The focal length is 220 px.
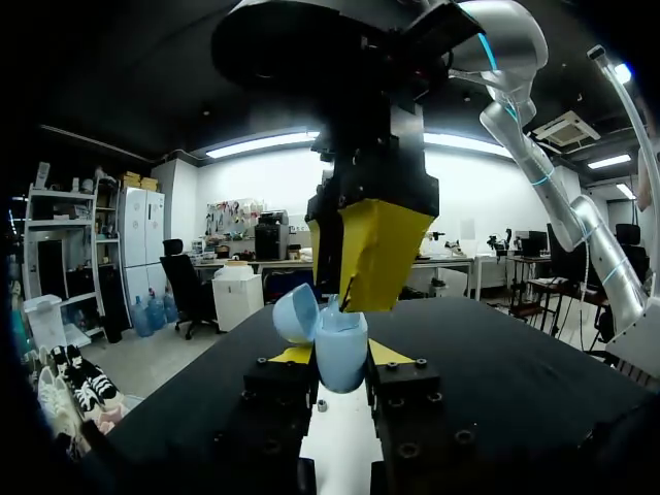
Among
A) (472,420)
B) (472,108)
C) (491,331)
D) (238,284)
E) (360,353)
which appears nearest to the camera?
(360,353)

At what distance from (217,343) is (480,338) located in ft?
1.764

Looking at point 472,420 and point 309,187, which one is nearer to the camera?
point 472,420

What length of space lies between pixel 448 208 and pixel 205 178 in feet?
13.618

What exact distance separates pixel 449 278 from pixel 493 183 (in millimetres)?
1930

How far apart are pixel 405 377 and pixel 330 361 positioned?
0.036 m

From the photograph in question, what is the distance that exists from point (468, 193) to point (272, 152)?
325.5 centimetres

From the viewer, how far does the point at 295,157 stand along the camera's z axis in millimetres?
3091

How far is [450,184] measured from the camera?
3025 mm

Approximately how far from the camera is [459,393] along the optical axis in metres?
0.215

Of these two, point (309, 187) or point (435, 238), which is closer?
point (435, 238)

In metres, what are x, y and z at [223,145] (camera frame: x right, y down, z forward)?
(-1.912, -1.786, 2.686)

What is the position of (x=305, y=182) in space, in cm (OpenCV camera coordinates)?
(-59.1, -116.7, 309.4)

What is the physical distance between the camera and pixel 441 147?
9.916ft

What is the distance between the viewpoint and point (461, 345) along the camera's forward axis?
0.343m

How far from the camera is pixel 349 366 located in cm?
9.3

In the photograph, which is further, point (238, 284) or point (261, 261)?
point (261, 261)

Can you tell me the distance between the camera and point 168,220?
8.352 feet

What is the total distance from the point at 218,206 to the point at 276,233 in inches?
59.26

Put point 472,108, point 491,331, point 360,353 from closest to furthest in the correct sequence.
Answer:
point 360,353 → point 491,331 → point 472,108

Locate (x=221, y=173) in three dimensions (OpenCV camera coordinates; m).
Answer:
(-2.151, -1.493, 3.129)

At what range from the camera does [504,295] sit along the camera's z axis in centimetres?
301.5

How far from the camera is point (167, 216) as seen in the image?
254.2cm
